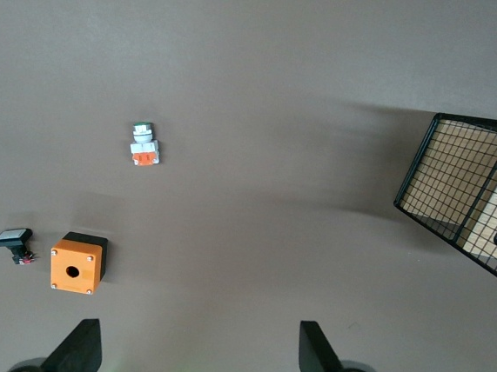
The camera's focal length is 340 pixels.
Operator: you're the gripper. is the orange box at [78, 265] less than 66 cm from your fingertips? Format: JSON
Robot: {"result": true}
